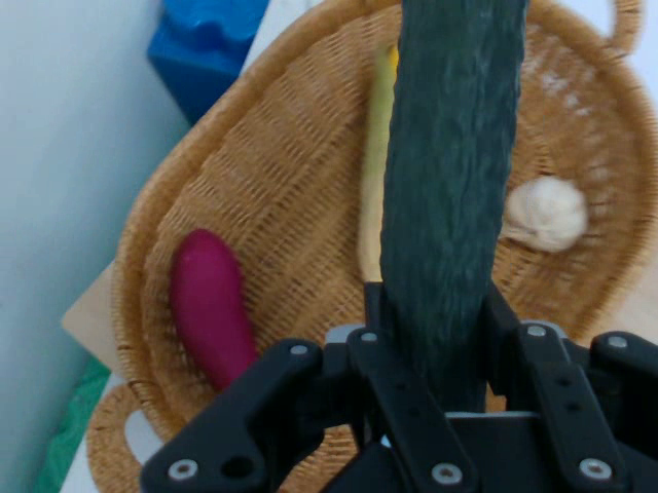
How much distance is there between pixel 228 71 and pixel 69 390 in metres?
0.402

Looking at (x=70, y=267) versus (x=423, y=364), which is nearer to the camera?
(x=423, y=364)

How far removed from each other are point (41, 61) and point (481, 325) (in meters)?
0.511

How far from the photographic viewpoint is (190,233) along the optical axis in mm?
415

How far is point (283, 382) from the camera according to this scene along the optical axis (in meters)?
0.130

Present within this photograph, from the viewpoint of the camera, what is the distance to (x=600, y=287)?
362mm

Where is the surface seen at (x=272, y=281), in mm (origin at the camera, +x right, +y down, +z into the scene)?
(-40, 25, 433)

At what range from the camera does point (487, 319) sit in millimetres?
164

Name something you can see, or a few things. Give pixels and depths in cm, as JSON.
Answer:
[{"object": "cucumber", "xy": [452, 194], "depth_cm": 15.3}, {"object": "basket", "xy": [278, 175], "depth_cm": 45.2}, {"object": "corn", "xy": [375, 186], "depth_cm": 39.8}, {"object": "sweet potato", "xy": [212, 309], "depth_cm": 39.0}, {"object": "garlic", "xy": [545, 214], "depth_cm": 38.8}]

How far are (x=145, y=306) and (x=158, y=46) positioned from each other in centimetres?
41.2

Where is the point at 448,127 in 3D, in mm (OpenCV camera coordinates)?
(28, -28, 149)

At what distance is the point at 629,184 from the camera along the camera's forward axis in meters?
0.389

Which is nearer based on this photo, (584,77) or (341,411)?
(341,411)

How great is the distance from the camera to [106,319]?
1.420ft

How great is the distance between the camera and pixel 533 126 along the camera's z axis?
45.3 centimetres

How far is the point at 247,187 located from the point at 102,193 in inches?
11.74

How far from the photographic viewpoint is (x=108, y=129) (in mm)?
663

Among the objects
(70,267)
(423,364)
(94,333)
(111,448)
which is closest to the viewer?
(423,364)
